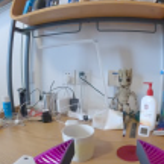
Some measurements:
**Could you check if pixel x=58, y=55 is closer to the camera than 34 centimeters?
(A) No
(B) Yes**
A

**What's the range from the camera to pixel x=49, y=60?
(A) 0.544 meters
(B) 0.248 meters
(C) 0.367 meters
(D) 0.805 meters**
D

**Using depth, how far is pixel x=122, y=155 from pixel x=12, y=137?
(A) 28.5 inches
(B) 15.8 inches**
B

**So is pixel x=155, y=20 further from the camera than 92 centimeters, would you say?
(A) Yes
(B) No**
B

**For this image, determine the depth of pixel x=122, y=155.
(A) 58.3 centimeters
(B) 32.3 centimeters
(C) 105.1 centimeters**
B

